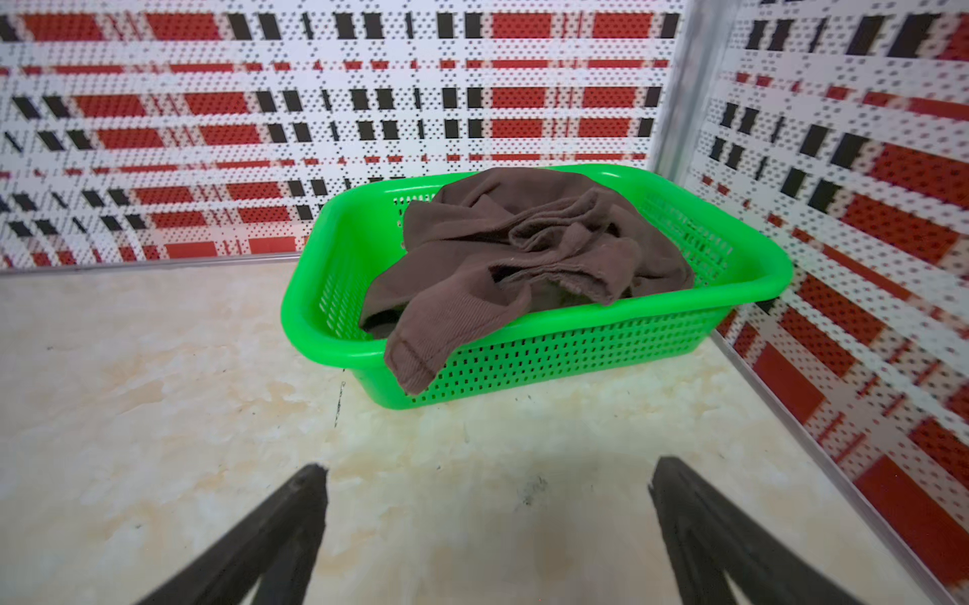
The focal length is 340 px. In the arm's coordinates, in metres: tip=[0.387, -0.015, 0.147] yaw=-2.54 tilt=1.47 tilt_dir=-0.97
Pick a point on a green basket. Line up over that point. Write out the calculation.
Green basket: pixel (570, 341)
Spot straight below the gripper: below the picture
Error right in the picture ≈ 0.060 m
Error up in the picture ≈ 0.143 m
Picture right, in the arm's axes = (cos(yaw), sin(yaw)) = (cos(-2.54), sin(-2.54)) = (-0.824, -0.566)
Picture up, in the arm's axes = (-sin(yaw), cos(yaw)) = (0.566, -0.824)
Move = error right * picture right + error up * picture up = 0.060 * (-0.824, -0.566) + 0.143 * (0.566, -0.824) = (0.031, -0.152) m
Goal = tip + move = (0.387, -0.015) + (0.031, -0.152) = (0.418, -0.167) m
Distance to move = sqrt(0.031^2 + (-0.152)^2) = 0.155 m
Lined up to begin with (within 0.02 m)? 0.155 >= 0.02, so no
